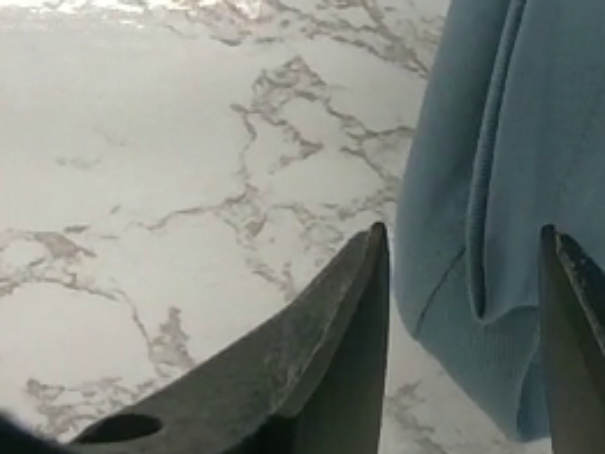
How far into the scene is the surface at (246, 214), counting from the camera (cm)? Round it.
19 cm
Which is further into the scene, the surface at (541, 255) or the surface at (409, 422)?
the surface at (409, 422)
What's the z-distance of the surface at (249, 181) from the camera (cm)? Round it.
19 cm
